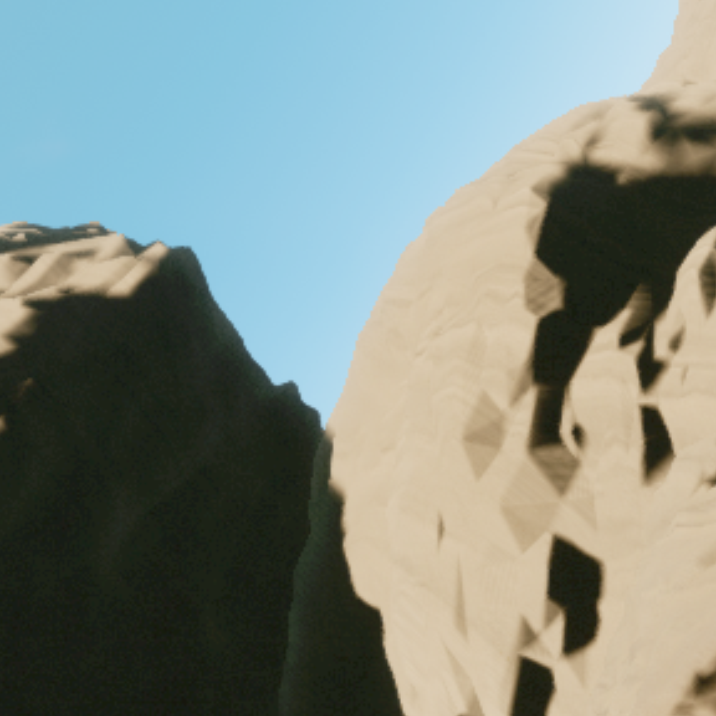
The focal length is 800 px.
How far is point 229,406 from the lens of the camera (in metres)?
33.6

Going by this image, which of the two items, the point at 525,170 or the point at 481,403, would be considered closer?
the point at 481,403

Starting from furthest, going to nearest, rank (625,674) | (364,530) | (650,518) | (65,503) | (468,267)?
(65,503) → (364,530) → (468,267) → (650,518) → (625,674)

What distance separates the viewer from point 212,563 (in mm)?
28686

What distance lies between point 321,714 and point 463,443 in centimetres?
843

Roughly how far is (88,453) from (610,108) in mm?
20229

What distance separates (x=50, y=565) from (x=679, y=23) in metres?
47.4

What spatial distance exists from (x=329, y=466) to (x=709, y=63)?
30.5 m

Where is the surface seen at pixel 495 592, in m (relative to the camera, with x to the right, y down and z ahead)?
(2.61, 4.23, 16.43)

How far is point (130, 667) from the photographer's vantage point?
81.1 feet

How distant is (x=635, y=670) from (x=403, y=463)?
8.21 m

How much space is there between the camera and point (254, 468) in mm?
32455

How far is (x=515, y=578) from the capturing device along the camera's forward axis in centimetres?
1642

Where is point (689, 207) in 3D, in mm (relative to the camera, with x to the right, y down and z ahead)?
(8615, -4001, 20354)

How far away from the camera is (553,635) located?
1592 centimetres

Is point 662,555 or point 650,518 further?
point 650,518

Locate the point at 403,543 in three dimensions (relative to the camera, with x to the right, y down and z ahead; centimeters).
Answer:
(97, 372, 1820)

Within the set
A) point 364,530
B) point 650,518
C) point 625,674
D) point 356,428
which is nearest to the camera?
point 625,674

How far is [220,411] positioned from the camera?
33164 millimetres

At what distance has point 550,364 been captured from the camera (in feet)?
56.6

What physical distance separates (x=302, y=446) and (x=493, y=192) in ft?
52.3

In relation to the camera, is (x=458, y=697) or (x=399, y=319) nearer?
(x=458, y=697)

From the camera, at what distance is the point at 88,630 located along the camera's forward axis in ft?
81.3
